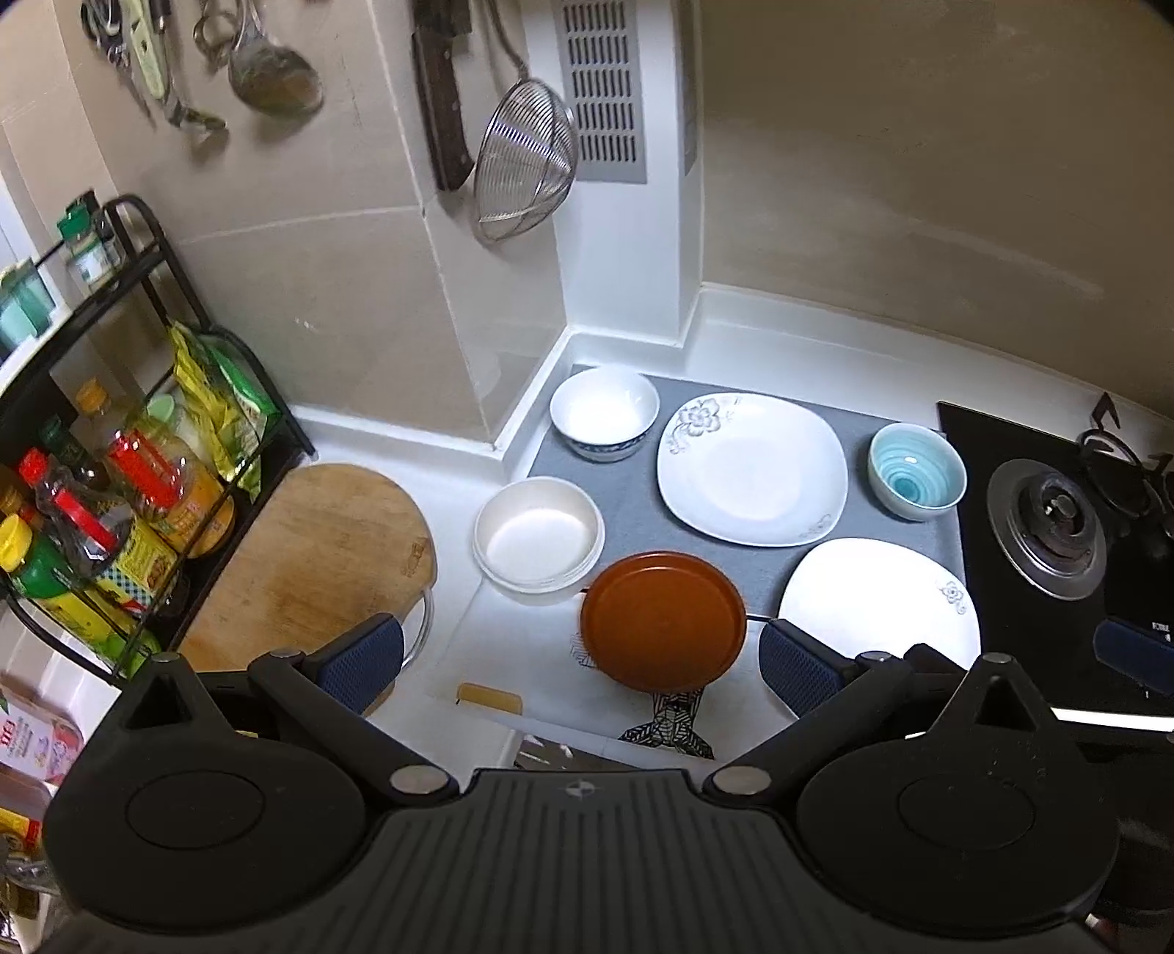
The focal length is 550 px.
Give me the width of the brown plate near (x=662, y=621), please. In mm, please. A rough figure will do.
152 millimeters.
dist the white bowl near (x=605, y=409) to the large white plate near (x=752, y=468) (mm)? A rough figure will do.
176 millimeters.
Compare the depth of the brown plate near (x=662, y=621) and the white bowl near (x=605, y=409); which is closer to the camera?
The brown plate.
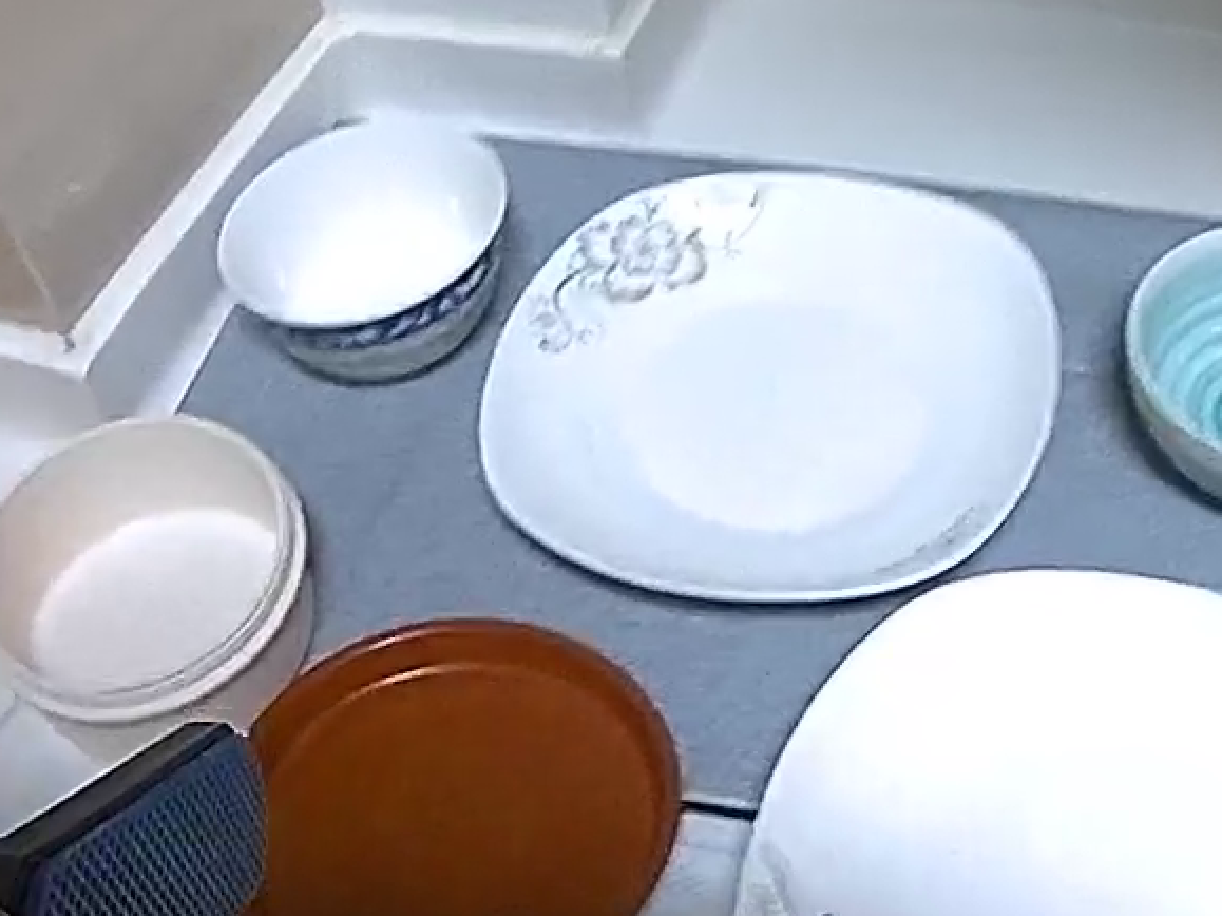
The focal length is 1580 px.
Give me the width of the large white plate near (x=760, y=387), please. In mm, please. A rough figure will do.
210 millimeters.
dist the brown plate near (x=467, y=786) to the large white plate near (x=760, y=387) (mm)? A rough figure will do.
193 millimeters.
Compare the depth of the brown plate near (x=467, y=786) and the large white plate near (x=760, y=387); which is closer to the camera?
The brown plate.
